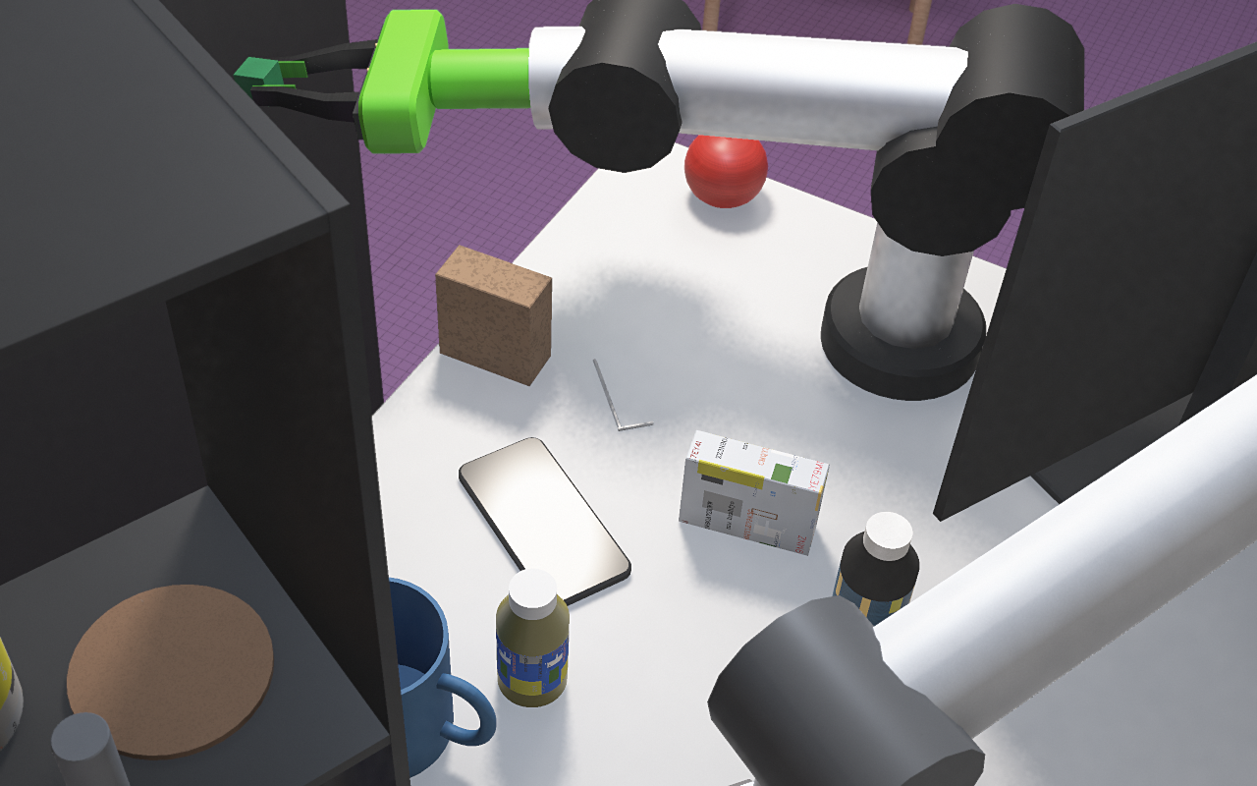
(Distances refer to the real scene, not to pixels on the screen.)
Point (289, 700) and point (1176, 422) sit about 31 inches from each other.
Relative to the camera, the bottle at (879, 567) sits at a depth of 40 inches.
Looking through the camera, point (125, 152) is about 19 inches away.
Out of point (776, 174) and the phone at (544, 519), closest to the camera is the phone at (544, 519).
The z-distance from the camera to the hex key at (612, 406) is 48 inches.
